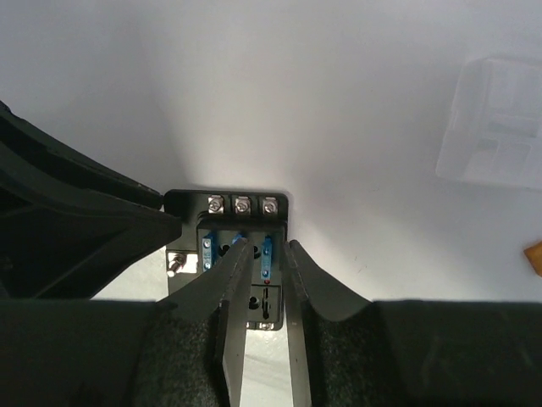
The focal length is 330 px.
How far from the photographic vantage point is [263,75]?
177 mm

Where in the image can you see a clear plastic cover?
(495, 119)

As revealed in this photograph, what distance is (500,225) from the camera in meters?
0.190

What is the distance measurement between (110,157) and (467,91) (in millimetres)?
200

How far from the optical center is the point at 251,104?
181 millimetres

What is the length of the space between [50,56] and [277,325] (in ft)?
0.653

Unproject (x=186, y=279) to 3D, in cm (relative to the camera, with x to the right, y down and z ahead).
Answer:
(-5.3, 4.5, 20.4)

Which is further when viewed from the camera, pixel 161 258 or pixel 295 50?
pixel 161 258

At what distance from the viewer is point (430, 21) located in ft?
0.544

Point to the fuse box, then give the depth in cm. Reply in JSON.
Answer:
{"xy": [241, 206], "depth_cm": 18.8}

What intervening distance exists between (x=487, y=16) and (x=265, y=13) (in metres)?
0.111

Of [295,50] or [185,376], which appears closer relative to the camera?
[185,376]

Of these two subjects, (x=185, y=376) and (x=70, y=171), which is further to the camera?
(x=70, y=171)

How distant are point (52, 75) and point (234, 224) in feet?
0.428

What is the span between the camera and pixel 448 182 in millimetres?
185

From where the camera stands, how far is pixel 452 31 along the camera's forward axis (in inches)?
6.55

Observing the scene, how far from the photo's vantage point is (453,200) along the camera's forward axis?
18.8 cm

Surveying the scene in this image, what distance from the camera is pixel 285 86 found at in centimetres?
17.7

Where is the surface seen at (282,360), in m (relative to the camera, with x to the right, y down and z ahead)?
(0.006, 0.103, 0.221)
